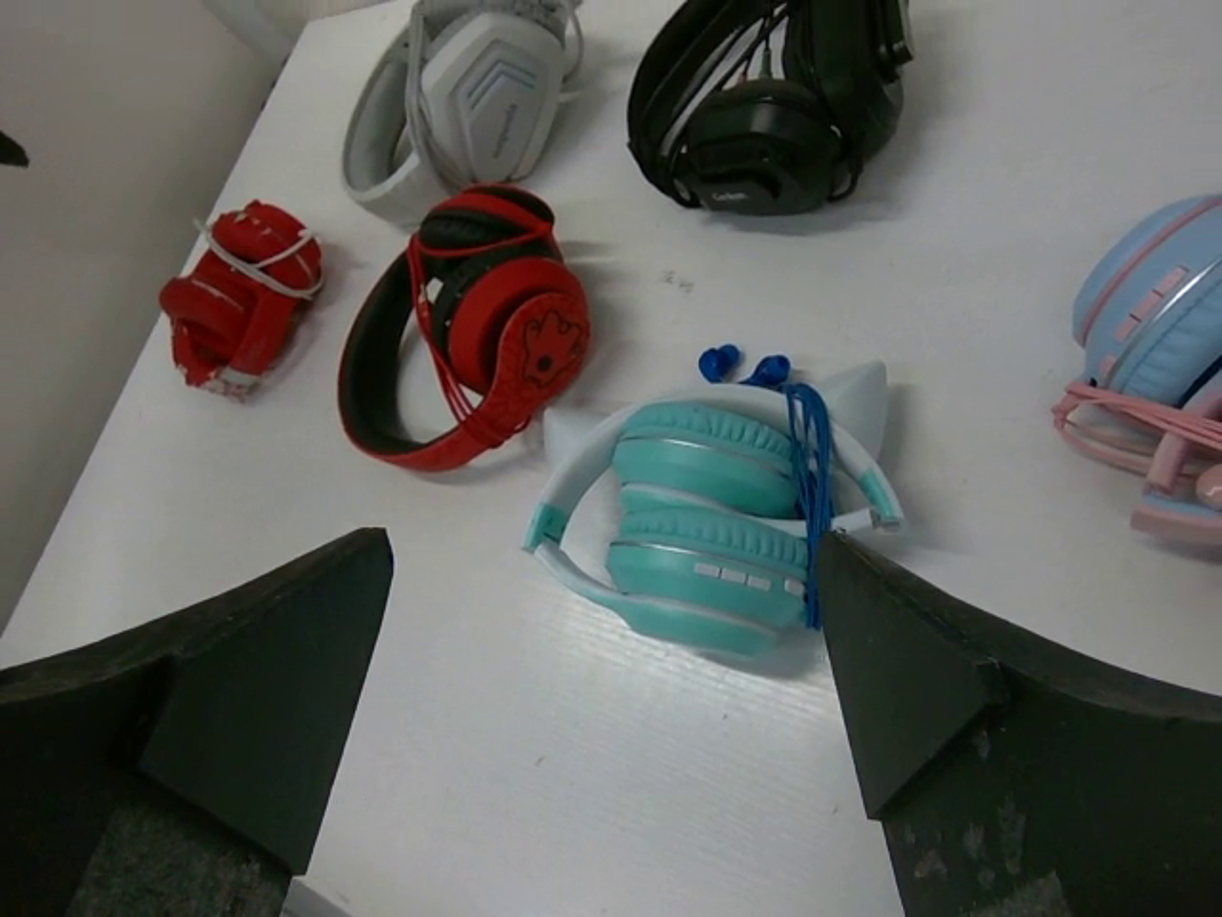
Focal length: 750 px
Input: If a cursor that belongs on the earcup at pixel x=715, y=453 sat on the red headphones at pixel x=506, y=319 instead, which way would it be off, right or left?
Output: left
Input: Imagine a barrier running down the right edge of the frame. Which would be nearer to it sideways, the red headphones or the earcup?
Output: the earcup
